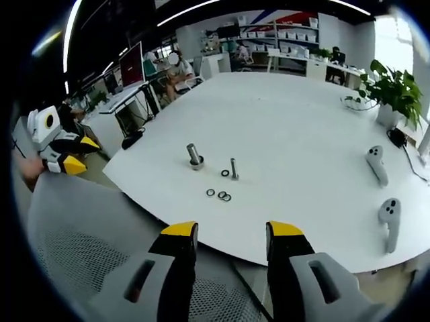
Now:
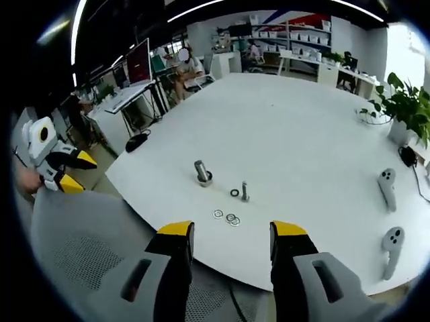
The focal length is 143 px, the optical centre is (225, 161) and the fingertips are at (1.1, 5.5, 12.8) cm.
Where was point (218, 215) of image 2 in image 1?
[210, 194]
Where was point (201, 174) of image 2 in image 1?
[193, 157]
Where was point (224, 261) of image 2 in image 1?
[219, 237]
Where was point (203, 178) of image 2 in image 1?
[195, 161]
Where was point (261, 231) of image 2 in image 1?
[253, 206]
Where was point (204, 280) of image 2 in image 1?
[204, 259]
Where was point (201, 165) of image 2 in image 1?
[193, 148]
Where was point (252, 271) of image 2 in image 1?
[247, 247]
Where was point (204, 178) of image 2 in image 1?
[196, 161]
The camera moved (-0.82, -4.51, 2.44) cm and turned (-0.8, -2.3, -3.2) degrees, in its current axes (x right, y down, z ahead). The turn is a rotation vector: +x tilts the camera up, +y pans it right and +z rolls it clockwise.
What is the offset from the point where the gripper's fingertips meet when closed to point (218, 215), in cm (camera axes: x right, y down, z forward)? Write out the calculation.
In image 1: (210, 194)
Lens distortion: too large to triangulate
Depth by eye ~ 27.4 cm
Right of the camera ~ -1.4 cm
Down from the camera ~ 11.0 cm
Offset = (right, down, depth) - fingertips = (-1.4, 11.0, 27.4) - (1.1, 5.5, 12.8) = (-2.5, 5.5, 14.6) cm
If I closed now, would that point be between the fingertips? no
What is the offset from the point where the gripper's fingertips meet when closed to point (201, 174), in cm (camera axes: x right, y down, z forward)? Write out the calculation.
In image 1: (193, 157)
Lens distortion: small
Corrected for the turn = (193, 157) rotated by (0.8, 2.3, 3.2) degrees = (199, 153)
Disparity in y = 153 - 174 = -21 px
Pixels from centre = 153 - 161 = -8 px
Depth = (focal length * move down - pixels from centre * move ahead) / disparity = (143 * (-4.51) - (-8) * 2.44) / (-21) = (-644.93 - (-19.52)) / (-21) = -625.41 / (-21) = 29.8 cm
Right of the camera ~ -5.2 cm
Down from the camera ~ 2.9 cm
Offset = (right, down, depth) - fingertips = (-5.2, 2.9, 29.8) - (1.1, 5.5, 12.8) = (-6.3, -2.6, 17.0) cm
If I closed now, would that point be between the fingertips? no
